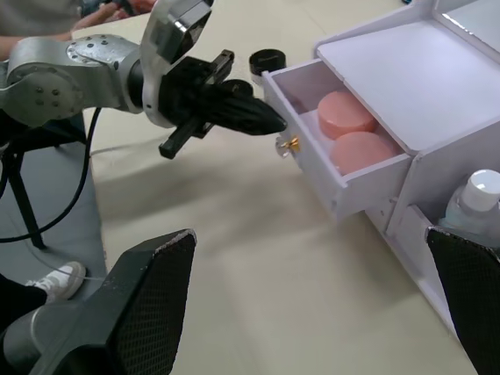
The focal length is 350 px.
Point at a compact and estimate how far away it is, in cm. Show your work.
Position in the image: (267, 61)
Endpoints: (250, 68), (284, 53)
Span in the image = sqrt((284 - 250)^2 + (68 - 53)^2) = 37 px
Real span: about 5.2 cm
Distance from the camera = focal length * real span / span in the image = 350 * 5.2 / 37 = 49.2 cm
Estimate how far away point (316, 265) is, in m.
0.322
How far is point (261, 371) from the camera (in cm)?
27.0
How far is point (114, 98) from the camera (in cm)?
31.6
